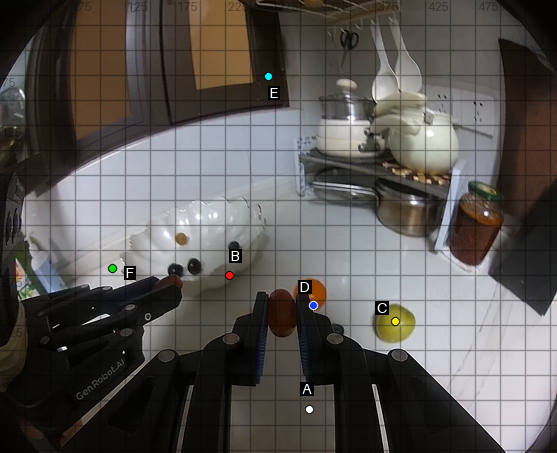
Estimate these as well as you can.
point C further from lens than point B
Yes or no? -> No
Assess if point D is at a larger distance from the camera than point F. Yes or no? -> No
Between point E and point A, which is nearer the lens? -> Point A
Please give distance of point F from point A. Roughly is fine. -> 51 cm
